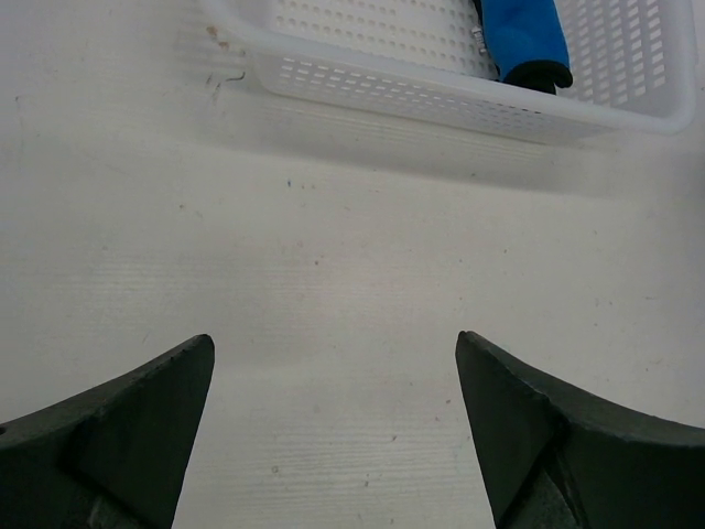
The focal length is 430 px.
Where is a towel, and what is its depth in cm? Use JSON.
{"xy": [524, 39], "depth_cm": 33.9}
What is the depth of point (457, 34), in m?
0.38
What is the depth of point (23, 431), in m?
0.07
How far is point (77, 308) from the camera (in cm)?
26.8
